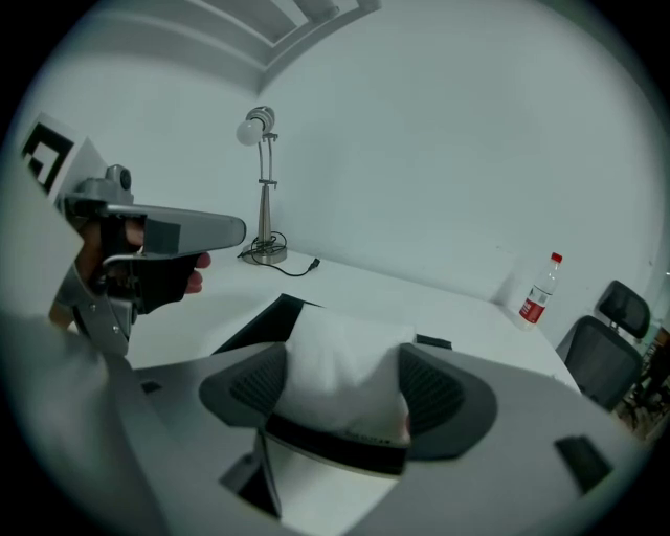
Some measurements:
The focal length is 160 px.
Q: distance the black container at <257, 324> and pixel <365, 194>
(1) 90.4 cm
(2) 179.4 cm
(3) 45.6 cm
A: 3
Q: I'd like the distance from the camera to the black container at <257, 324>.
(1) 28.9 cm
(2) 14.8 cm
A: 2
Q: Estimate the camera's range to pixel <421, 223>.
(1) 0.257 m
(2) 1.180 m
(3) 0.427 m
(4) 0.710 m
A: 3
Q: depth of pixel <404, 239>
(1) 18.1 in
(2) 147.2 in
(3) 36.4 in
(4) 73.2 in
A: 1
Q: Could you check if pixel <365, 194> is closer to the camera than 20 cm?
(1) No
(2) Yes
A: 1
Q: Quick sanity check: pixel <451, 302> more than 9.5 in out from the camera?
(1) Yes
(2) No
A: 1
